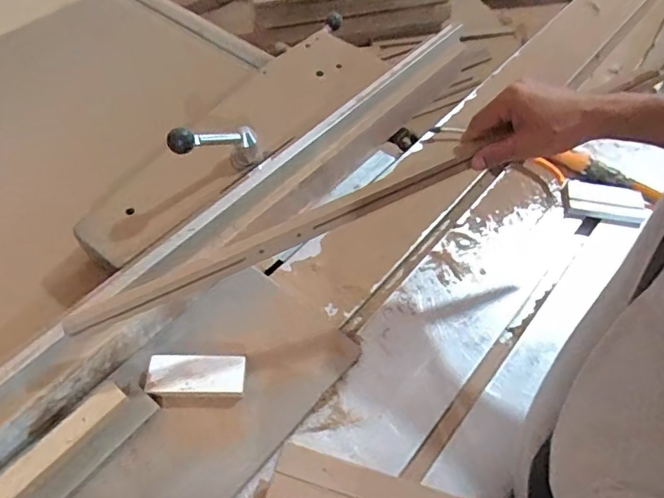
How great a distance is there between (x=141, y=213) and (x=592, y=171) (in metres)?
0.62

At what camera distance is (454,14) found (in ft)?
7.16

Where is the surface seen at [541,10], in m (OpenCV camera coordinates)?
(0.943, -1.075, 2.331)

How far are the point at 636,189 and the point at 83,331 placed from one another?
0.72 m

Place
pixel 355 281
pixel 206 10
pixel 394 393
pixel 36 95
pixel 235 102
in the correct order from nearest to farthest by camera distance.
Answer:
pixel 394 393 → pixel 355 281 → pixel 235 102 → pixel 36 95 → pixel 206 10

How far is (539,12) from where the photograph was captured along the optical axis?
7.639 ft

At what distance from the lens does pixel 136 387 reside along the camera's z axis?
54.2 centimetres

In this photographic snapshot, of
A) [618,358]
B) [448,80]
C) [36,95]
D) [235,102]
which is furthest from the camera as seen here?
[36,95]

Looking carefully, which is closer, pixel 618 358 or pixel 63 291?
pixel 618 358

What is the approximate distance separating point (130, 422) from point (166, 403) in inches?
1.48

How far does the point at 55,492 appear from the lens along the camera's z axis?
1.562ft

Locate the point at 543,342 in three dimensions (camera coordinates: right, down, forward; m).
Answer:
(0.244, 0.108, 0.597)

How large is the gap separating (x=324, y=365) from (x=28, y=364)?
289mm

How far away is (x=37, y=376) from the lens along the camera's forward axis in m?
0.49

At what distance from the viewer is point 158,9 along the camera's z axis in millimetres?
1093

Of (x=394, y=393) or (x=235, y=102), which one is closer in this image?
(x=394, y=393)

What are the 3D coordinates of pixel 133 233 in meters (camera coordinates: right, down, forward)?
(-0.236, -0.018, 0.620)

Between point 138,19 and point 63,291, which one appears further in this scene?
point 138,19

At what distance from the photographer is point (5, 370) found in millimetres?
480

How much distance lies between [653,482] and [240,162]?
589 mm

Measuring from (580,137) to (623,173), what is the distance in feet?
1.03

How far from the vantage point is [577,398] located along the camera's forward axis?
0.801 ft

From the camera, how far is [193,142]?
0.60 m
